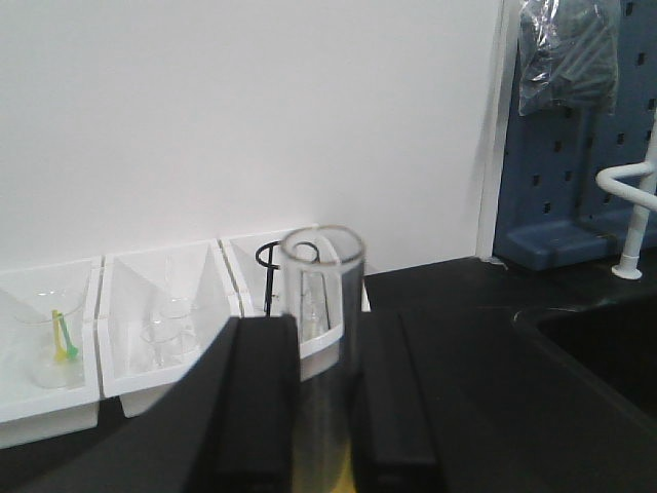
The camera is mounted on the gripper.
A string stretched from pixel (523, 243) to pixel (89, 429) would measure 27.4 in.
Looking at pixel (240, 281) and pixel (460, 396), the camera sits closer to pixel (460, 396).
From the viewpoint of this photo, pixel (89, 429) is 21.9 in away.
